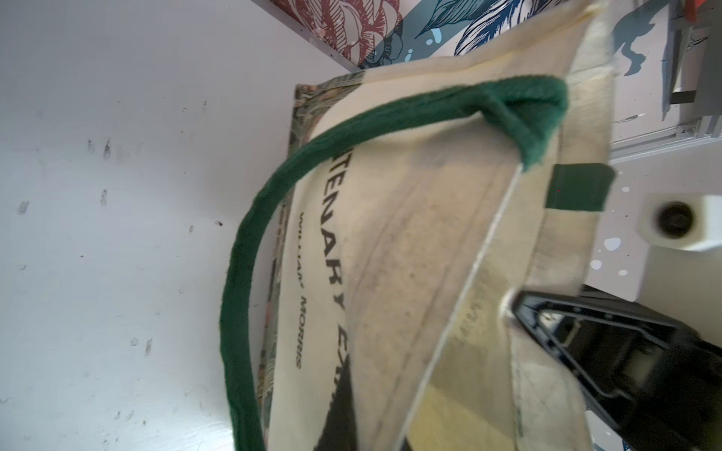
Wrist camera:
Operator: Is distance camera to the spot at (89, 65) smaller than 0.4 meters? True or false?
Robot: True.
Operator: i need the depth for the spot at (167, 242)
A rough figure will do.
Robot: 0.23 meters.
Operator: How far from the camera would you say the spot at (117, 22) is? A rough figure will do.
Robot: 0.22 meters.
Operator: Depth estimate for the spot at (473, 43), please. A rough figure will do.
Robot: 0.42 meters.
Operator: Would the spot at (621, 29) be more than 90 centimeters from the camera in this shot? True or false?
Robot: False.
